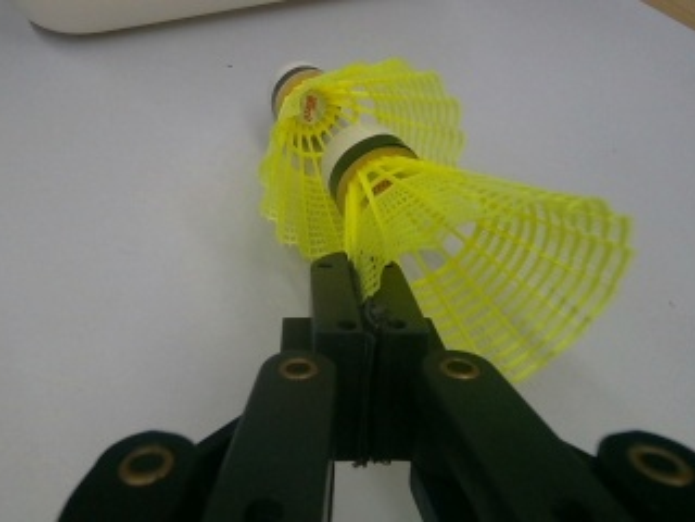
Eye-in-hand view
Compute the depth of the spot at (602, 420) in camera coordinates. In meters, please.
0.143 meters
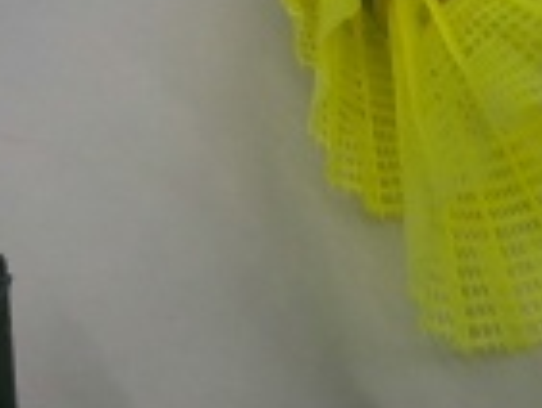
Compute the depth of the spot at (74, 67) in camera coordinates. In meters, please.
0.159 meters
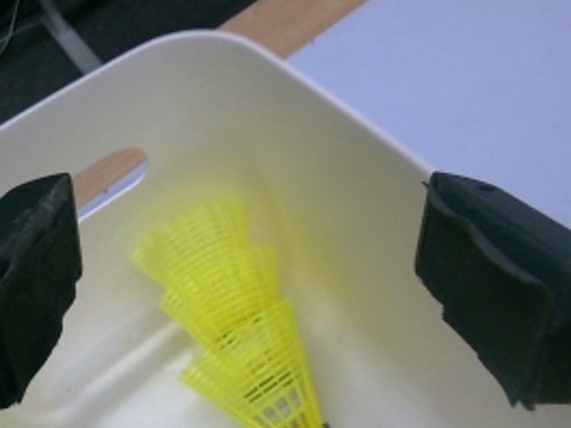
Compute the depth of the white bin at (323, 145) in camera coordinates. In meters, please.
0.171 meters
